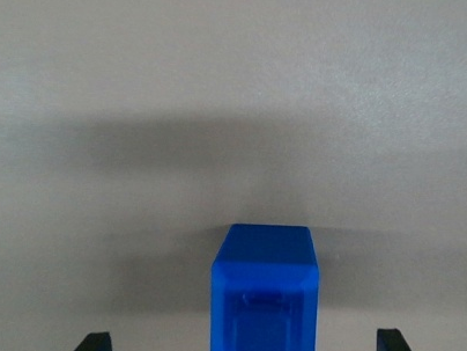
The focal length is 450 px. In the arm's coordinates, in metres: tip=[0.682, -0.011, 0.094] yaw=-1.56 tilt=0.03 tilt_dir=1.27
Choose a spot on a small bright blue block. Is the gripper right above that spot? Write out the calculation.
Small bright blue block: at (262, 295)
Spot straight below the gripper: (254, 301)
Error right in the picture ≈ 0.004 m
Error up in the picture ≈ 0.002 m
Picture right, in the arm's axes = (cos(yaw), sin(yaw)) = (cos(-1.56), sin(-1.56)) = (0.011, -1.000)
Picture up, in the arm's axes = (-sin(yaw), cos(yaw)) = (1.000, 0.011)
Move = error right × picture right + error up × picture up = 0.004 × (0.011, -1.000) + 0.002 × (1.000, 0.011) = (0.002, -0.004) m
New position = tip + move = (0.682, -0.011) + (0.002, -0.004) = (0.684, -0.015) m
Length of the move = √(0.002² + (-0.004)²) = 0.004 m
Lined up (within 0.02 m)? 0.004 < 0.02, so yes
